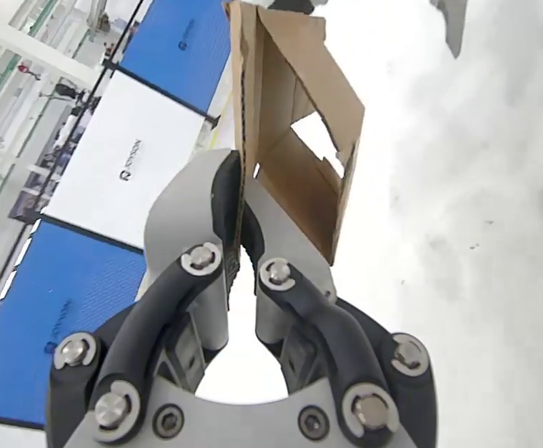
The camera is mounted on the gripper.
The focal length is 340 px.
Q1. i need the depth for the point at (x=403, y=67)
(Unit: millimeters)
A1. The point at (x=403, y=67) sits about 401 millimeters away.

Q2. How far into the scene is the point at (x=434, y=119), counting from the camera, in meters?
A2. Maybe 0.339 meters.

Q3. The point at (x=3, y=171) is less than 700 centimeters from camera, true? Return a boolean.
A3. true

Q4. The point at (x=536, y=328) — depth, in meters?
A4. It's roughly 0.224 meters from the lens.

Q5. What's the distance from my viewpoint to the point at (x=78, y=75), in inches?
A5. 108.3 inches from the camera.

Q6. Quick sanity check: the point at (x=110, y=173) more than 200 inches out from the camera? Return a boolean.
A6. false

